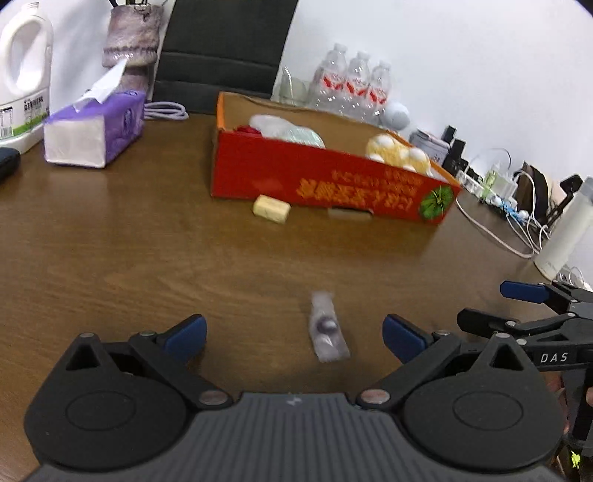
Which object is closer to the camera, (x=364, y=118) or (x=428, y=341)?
(x=428, y=341)

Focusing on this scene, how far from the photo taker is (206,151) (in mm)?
349

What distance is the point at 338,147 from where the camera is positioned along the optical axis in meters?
0.484

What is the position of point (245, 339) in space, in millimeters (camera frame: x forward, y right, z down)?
(157, -29, 54)

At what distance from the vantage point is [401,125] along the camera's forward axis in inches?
25.03

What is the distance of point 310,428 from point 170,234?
0.195 metres

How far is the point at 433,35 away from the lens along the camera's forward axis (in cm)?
51.5

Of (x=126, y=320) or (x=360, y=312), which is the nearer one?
(x=126, y=320)

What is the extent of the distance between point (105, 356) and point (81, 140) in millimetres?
281

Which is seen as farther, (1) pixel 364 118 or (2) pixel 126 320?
(1) pixel 364 118

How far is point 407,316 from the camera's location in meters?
0.208

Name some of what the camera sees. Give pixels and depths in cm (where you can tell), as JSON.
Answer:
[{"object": "clear wrapped candy", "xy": [328, 328]}, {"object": "table", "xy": [148, 241], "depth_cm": 19.4}]

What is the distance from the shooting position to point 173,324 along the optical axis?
15.0 cm

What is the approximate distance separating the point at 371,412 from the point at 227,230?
199 millimetres

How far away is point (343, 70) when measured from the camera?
55.5cm

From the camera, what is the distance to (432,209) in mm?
340

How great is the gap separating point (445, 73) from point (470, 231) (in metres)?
0.532

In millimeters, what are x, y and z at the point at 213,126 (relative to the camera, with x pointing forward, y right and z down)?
(439, -143, -213)
